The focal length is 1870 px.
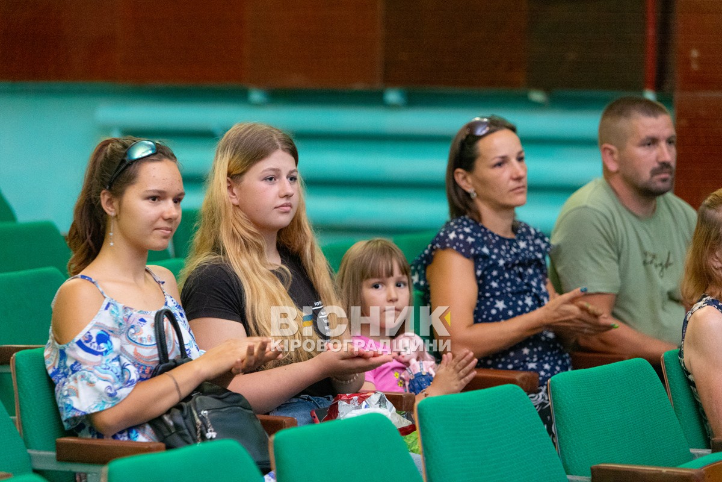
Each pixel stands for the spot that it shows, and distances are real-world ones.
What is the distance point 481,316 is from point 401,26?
3.67 meters

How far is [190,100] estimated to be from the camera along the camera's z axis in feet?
35.6

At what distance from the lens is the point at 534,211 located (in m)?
9.87

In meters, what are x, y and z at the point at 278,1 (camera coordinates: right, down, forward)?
(-0.45, -1.31, 10.22)

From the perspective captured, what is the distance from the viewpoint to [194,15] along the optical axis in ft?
34.4

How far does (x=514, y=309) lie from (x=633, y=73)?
3.00 metres

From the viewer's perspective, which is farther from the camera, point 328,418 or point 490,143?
point 490,143

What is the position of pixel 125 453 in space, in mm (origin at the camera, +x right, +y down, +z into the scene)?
(-493, 444, 3906)

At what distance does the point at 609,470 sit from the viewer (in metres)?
4.05

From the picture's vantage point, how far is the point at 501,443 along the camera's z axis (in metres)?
3.97

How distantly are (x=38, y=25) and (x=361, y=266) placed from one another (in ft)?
16.5

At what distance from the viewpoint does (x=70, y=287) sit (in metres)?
4.27

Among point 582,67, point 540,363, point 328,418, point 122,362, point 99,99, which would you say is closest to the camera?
point 122,362

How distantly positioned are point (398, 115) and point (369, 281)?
13.3ft

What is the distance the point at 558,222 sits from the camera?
738cm

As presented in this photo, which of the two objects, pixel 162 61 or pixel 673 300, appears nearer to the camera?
pixel 673 300

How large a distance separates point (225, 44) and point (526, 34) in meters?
1.81

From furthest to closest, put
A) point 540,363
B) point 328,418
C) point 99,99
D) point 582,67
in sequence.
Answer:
point 99,99
point 582,67
point 540,363
point 328,418

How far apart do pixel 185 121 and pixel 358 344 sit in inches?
209

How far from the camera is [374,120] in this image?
10289 millimetres

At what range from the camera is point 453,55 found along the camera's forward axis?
32.1 feet

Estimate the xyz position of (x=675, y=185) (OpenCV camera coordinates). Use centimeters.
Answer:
(143, -25, 851)

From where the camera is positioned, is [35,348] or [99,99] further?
[99,99]
